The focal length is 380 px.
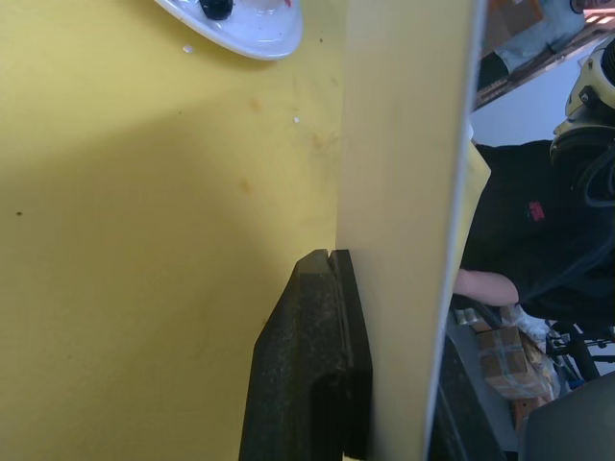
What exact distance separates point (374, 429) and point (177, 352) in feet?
0.190

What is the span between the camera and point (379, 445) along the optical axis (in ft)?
0.194

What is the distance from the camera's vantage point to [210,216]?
0.122 metres

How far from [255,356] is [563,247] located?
954 mm

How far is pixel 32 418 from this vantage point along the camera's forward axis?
0.245ft

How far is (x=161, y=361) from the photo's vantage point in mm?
94

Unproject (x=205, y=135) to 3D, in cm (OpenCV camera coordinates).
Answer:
(-3.7, -3.4, 13.4)

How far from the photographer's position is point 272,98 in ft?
0.567

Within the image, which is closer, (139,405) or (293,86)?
(139,405)

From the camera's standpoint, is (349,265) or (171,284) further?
(171,284)

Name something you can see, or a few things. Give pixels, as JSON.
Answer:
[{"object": "box", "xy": [409, 210]}]

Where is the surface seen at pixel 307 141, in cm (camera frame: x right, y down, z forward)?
(-0.1, -4.3, 18.2)

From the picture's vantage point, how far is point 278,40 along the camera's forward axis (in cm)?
16.0

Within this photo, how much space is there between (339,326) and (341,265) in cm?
1.6

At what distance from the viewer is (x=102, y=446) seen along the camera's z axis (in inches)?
3.21

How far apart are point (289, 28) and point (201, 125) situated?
7.2cm

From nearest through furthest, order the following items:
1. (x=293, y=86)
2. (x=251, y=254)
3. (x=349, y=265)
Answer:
1. (x=349, y=265)
2. (x=251, y=254)
3. (x=293, y=86)

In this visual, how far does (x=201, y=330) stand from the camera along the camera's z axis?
104 millimetres
